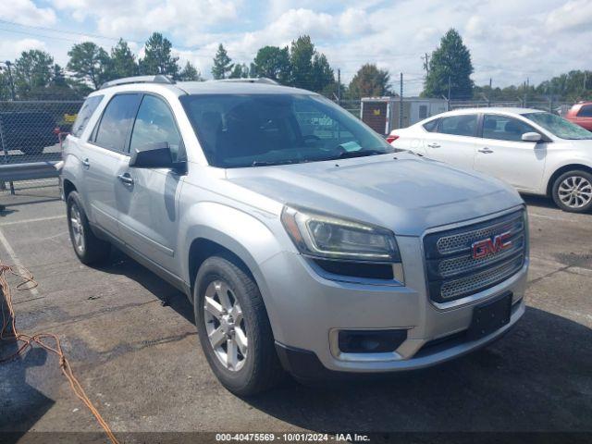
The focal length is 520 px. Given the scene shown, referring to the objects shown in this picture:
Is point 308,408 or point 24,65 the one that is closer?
point 308,408

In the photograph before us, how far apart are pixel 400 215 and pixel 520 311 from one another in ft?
4.06

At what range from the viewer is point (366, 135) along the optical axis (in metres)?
4.36

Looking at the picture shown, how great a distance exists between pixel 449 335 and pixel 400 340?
0.29 meters

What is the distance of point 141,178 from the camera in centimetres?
400

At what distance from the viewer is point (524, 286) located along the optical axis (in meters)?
3.28

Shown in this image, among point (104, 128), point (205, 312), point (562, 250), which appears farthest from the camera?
point (562, 250)

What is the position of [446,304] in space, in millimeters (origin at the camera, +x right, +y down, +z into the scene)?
(769, 423, 2684)

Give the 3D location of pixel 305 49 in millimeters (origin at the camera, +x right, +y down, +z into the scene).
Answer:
(1125, -19987, 60781)

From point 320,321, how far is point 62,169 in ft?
14.6

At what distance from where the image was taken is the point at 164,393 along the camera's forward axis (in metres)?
3.26

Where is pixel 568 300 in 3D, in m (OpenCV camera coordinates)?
(2.39, 0.69, 4.60)

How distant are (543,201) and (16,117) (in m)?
15.5

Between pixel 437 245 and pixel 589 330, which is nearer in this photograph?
pixel 437 245

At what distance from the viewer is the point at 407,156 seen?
398 centimetres

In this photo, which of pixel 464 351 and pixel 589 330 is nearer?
pixel 464 351

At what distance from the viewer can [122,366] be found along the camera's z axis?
360 cm

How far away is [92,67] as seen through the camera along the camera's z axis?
237 ft

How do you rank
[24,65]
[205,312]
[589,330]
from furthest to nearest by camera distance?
[24,65] → [589,330] → [205,312]

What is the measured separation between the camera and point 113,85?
17.5 feet

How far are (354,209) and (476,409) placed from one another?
1.38m

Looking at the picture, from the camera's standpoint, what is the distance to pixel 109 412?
3.08m

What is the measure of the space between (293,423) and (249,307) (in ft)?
2.32
